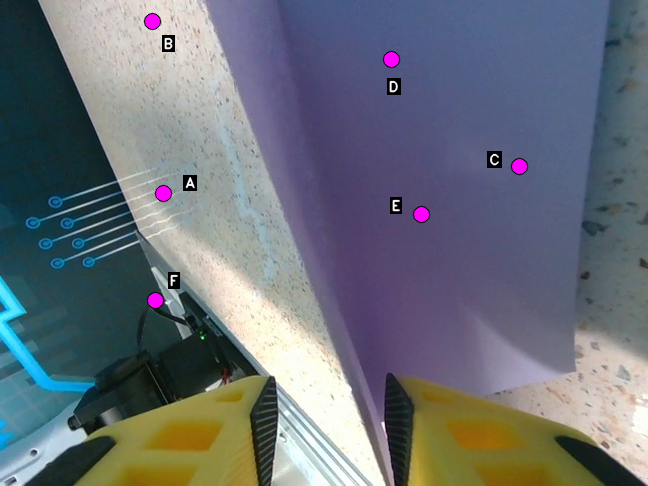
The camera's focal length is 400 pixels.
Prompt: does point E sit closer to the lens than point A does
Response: Yes.

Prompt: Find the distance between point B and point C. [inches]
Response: About 8.7 inches.

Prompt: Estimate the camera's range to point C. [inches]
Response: About 3.3 inches.

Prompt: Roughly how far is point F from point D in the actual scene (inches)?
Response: I get 29.4 inches.

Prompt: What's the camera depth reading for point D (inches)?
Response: It's about 3.7 inches away.

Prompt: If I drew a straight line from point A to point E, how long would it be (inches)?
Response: 13.1 inches or so.

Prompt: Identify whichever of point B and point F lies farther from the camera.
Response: Point F is deeper.

